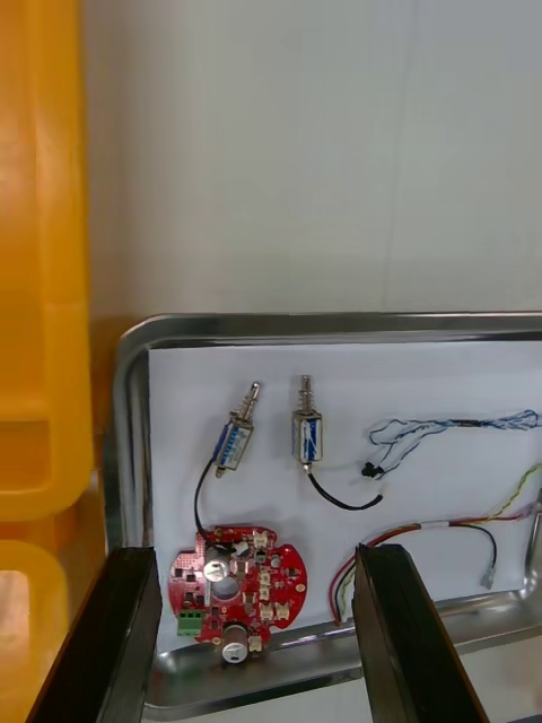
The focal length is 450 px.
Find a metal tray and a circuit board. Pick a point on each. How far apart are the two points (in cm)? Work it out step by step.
Metal tray: at (186, 681), depth ~ 28.6 cm
Circuit board: at (259, 585), depth ~ 28.8 cm
Difference in the image plane ~ 7.8 cm
Depth difference = 28.8 - 28.6 = 0.2 cm
Straight-line distance = sqrt(difference in the image plane**2 + depth difference**2) = sqrt(7.8**2 + 0.2**2) = 7.8 cm
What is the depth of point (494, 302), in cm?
30.3
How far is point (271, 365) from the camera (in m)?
0.269
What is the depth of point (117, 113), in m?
0.220
